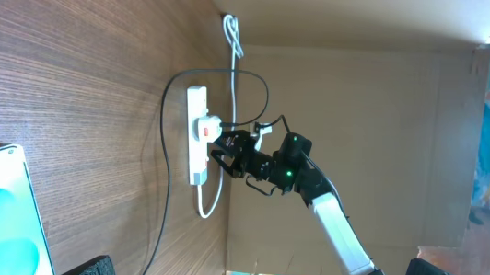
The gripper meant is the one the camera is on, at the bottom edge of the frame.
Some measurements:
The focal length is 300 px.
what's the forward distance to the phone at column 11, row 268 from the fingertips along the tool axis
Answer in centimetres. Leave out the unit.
10.1
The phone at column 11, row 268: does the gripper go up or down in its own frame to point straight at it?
down
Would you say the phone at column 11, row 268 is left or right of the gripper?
left
